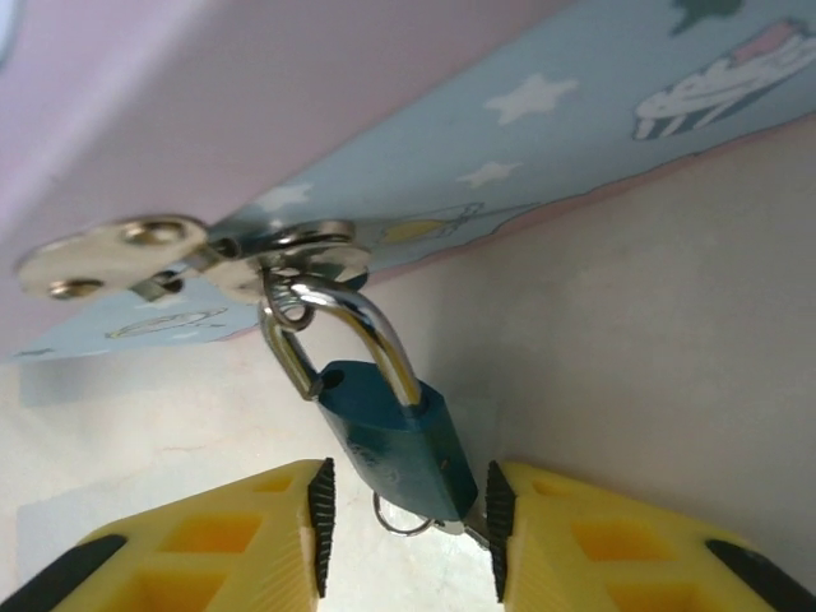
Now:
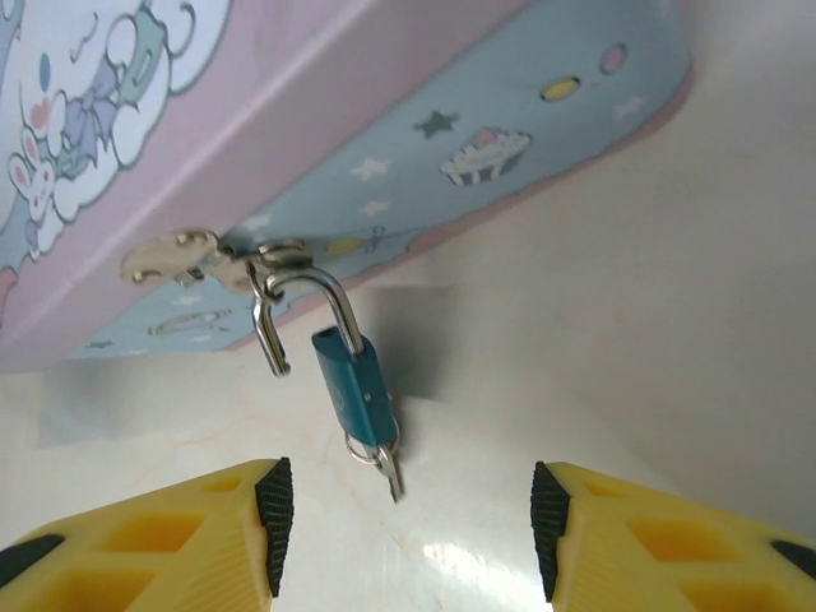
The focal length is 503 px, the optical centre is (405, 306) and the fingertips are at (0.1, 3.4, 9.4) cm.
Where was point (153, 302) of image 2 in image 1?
[102, 311]
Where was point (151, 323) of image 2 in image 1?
[106, 328]
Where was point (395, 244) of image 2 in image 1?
[484, 225]
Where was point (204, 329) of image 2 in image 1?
[188, 327]
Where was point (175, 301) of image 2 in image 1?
[139, 306]
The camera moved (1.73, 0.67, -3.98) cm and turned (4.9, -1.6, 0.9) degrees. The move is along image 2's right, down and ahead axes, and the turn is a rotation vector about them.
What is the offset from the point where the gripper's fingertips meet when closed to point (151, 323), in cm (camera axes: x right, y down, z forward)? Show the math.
Match in image 1: (106, 328)
Lens distortion: small
With the camera's turn undone = (106, 328) rotated by (-4.9, 1.6, -0.9) degrees = (123, 375)
Shift in y = 375 - 323 = 52 px
Pixels from centre = 375 - 306 = 69 px
Depth = (focal length * move down - pixels from centre * move ahead) / shift = (503 * 0.67 - 69 * (-3.98)) / 52 = (337.01 - (-274.62)) / 52 = 611.63 / 52 = 11.8 cm
Right of the camera = (x - centre x) * depth / focal length = (151 - 405) * 11.8 / 503 = -6.0 cm
Down from the camera = (y - centre y) * depth / focal length = (323 - 306) * 11.8 / 503 = 0.4 cm
From the fingertips = (right, down, depth) - fingertips = (-6.0, 0.4, 11.8) - (0.1, 3.4, 9.4) = (-6.1, -3.0, 2.4) cm
Would closing now pinch that exact spot? no
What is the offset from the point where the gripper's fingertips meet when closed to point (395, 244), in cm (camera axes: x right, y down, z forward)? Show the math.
Match in image 1: (484, 225)
Lens distortion: small
With the camera's turn undone = (484, 225) rotated by (-4.9, 1.6, -0.9) degrees = (497, 267)
Shift in x = 497 - 395 = 102 px
Pixels from centre = 497 - 405 = 92 px
Depth = (focal length * move right - pixels from centre * move ahead) / shift = (503 * 1.73 - 92 * (-3.98)) / 102 = (870.19 - (-366.16)) / 102 = 1236.35 / 102 = 12.1 cm
Right of the camera = (x - centre x) * depth / focal length = (395 - 405) * 12.1 / 503 = -0.2 cm
Down from the camera = (y - centre y) * depth / focal length = (244 - 306) * 12.1 / 503 = -1.5 cm
From the fingertips = (right, down, depth) - fingertips = (-0.2, -1.5, 12.1) - (0.1, 3.4, 9.4) = (-0.3, -4.9, 2.7) cm
Would closing now pinch that exact spot? no
